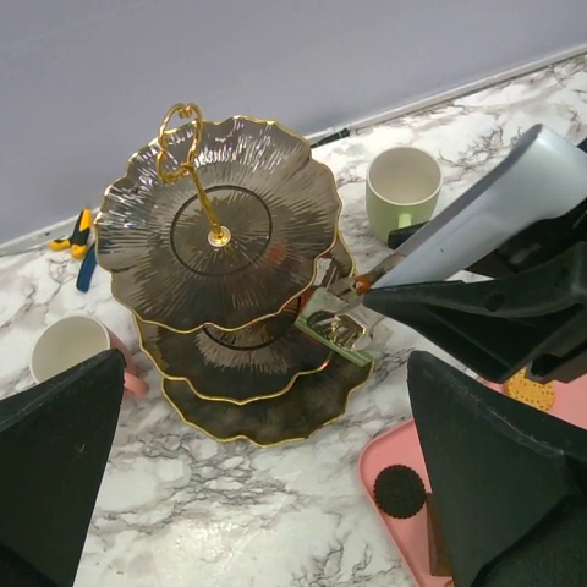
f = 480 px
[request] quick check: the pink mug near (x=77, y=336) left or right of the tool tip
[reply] left
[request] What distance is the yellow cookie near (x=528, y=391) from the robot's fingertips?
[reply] 17.1 in
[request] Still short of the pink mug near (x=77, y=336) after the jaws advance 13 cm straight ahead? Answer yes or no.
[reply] yes
